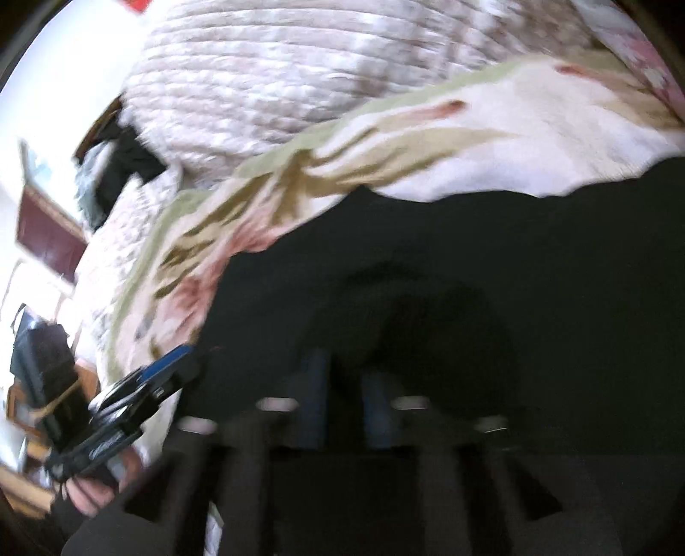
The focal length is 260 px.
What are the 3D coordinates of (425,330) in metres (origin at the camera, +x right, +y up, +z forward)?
(0.037, -0.019, 0.109)

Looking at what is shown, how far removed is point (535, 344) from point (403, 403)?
0.057 metres

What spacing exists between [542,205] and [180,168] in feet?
2.155

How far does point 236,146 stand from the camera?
1.419 feet

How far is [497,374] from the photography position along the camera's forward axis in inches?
3.34

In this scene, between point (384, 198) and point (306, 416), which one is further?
point (384, 198)

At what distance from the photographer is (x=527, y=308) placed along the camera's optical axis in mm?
87

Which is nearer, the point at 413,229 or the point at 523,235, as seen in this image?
the point at 523,235

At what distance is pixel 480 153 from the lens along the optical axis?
145 mm

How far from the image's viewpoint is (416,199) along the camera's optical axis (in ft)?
0.533

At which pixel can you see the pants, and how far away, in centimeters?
(471, 278), 10.6 centimeters

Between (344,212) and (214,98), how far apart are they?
1.440ft

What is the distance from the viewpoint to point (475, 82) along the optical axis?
0.202 m

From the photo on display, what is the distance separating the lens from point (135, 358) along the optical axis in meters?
0.286

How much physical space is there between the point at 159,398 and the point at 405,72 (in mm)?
455

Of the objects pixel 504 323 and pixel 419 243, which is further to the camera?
pixel 419 243

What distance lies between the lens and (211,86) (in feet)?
1.138

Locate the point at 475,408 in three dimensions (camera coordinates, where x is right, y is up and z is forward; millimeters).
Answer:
(52, -47, 84)
